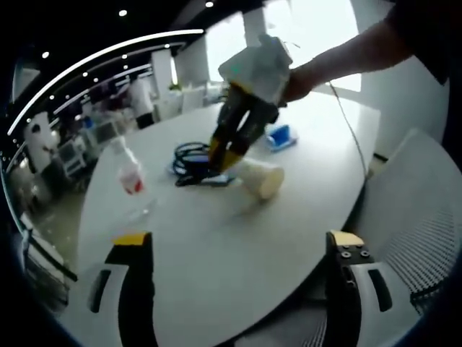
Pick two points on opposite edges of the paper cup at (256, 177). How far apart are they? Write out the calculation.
True size ≈ 7.3 cm
Edges: (246, 188), (271, 163)
Apparent size = √((271 - 246)² + (188 - 163)²) = 35 px
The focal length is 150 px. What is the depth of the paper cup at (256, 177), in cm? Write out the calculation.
Distance = focal length × true size / apparent size = 150 × 7.3 / 35 = 31.3 cm
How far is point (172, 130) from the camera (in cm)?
75.5
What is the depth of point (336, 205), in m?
0.263
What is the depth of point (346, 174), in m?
0.333
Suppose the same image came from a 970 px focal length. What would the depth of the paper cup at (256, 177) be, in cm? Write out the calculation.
Distance = focal length × true size / apparent size = 970 × 7.3 / 35 = 202.3 cm
